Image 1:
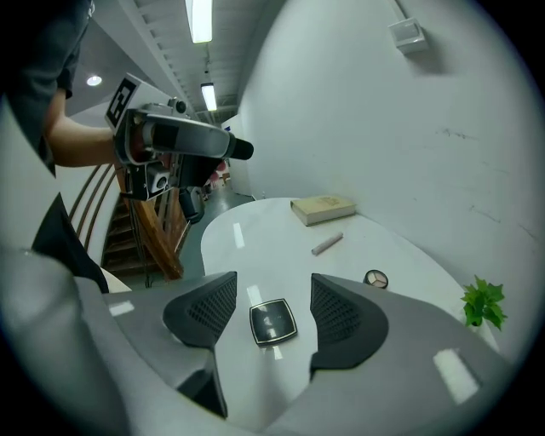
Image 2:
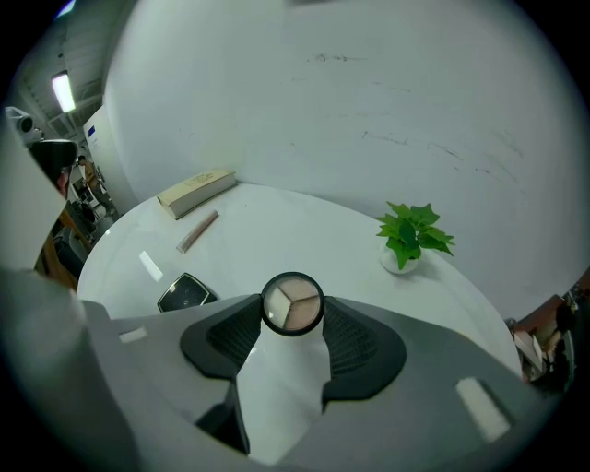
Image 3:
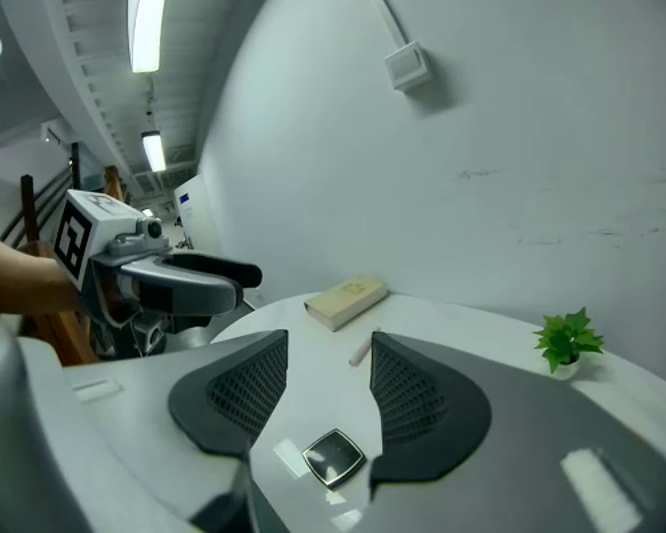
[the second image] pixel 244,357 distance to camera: 3 inches
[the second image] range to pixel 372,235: 10 inches
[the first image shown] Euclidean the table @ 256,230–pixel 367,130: 20 inches
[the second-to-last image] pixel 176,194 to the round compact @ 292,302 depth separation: 8 inches
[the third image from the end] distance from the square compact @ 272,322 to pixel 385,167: 20 inches
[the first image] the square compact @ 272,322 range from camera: 7 inches
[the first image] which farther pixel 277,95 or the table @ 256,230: pixel 277,95
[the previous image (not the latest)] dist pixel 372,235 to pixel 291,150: 11 inches
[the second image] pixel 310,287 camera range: 4 inches
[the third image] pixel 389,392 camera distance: 4 inches
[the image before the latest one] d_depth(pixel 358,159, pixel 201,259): 2 inches
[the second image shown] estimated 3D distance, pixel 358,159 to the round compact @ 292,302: 12 inches
